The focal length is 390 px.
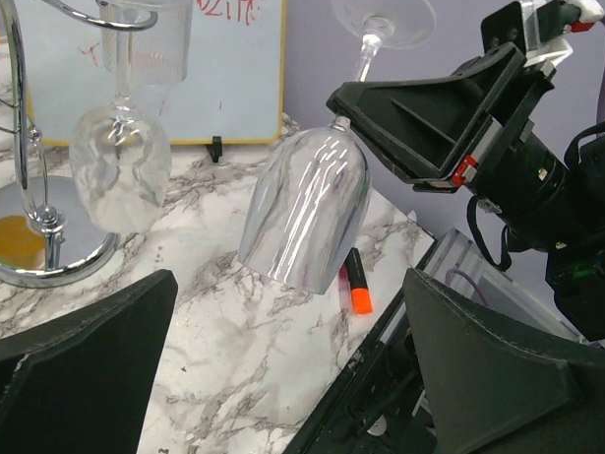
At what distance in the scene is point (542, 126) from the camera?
541mm

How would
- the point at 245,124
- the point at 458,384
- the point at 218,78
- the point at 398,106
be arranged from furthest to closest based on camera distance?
1. the point at 245,124
2. the point at 218,78
3. the point at 398,106
4. the point at 458,384

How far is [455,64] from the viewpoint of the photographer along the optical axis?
0.57m

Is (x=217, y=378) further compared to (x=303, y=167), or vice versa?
(x=217, y=378)

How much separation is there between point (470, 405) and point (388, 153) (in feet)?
0.58

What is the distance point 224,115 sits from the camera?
1.951 ft

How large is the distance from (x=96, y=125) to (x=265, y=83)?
0.39 m

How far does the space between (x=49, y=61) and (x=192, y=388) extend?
426 millimetres

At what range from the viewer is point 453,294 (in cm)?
11.2

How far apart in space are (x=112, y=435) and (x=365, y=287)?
47.5 cm

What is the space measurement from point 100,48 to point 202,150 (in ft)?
0.62

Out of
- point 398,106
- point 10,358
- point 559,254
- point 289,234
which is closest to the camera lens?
point 10,358

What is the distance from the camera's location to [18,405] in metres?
0.07

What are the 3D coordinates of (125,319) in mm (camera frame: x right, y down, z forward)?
(-50, 26, 108)

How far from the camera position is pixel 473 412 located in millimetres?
88

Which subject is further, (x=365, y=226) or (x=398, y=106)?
(x=365, y=226)

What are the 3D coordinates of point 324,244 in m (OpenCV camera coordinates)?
(0.012, 0.010, 0.217)

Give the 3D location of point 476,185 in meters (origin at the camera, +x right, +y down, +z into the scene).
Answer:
(0.120, -0.028, 0.262)

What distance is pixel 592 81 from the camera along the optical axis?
0.48 m

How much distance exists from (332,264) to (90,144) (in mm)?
182

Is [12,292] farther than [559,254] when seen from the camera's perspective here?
Yes

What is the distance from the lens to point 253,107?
2.004ft

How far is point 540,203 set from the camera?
261 millimetres
